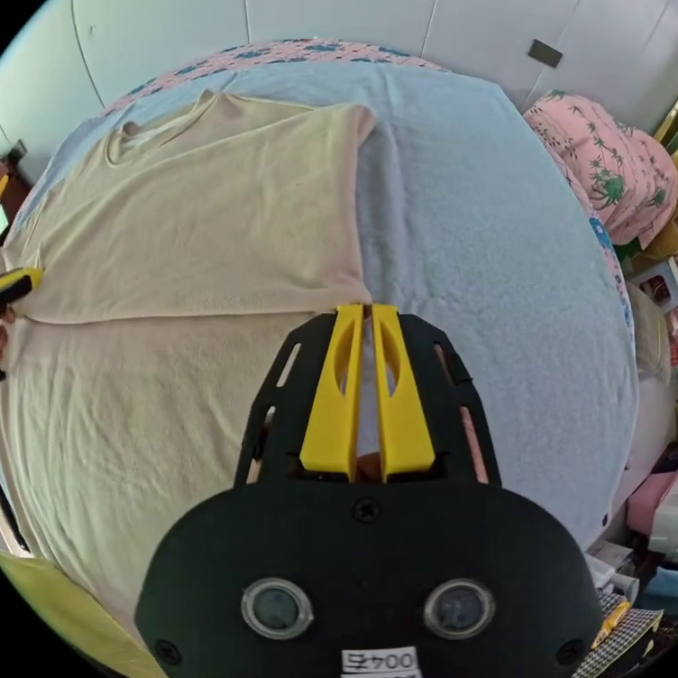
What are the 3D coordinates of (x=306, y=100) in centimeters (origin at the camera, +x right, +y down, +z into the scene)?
(-5.8, -32.2, 24.7)

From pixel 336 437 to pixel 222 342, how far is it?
0.133 metres

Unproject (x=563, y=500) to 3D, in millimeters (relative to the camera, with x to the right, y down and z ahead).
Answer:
(188, 150, 136)

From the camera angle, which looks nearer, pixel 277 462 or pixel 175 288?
pixel 277 462

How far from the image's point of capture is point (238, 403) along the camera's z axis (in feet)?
0.527

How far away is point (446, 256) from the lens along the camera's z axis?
187mm

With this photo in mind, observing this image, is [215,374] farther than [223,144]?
No

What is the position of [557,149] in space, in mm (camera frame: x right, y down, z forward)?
(734, -645, 479)

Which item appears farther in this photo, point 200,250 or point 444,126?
point 444,126

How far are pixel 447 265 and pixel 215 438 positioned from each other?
21.7cm

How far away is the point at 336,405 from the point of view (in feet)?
0.248

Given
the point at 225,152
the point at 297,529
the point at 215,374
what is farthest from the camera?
the point at 225,152

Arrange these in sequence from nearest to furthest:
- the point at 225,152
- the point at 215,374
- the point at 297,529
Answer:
1. the point at 297,529
2. the point at 215,374
3. the point at 225,152

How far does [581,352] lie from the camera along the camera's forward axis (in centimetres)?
16.4

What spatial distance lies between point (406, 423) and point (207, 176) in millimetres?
269

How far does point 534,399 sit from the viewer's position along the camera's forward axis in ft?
0.520

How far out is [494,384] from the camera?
0.535 feet

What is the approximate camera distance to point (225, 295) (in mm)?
168

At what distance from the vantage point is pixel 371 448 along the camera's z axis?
16.2 centimetres

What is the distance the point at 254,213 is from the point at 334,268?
8.9 centimetres

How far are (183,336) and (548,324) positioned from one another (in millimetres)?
301

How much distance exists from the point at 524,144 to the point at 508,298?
0.943 ft

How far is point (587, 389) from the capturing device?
157mm
